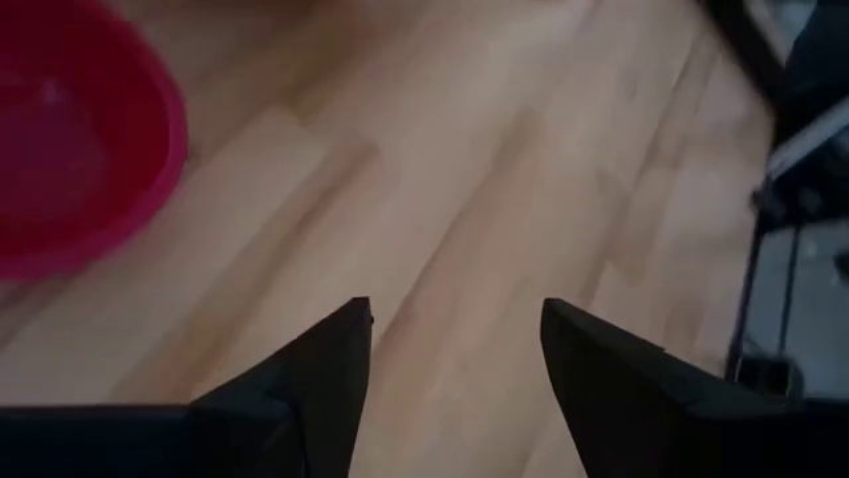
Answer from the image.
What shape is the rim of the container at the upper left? The part of its rim in view is curved, like part of a circle.
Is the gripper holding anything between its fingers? No, there's nothing between them.
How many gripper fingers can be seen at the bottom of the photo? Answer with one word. Two
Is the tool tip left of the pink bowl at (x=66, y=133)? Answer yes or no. No
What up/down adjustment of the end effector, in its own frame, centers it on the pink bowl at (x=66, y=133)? Should be 3.6 cm up.
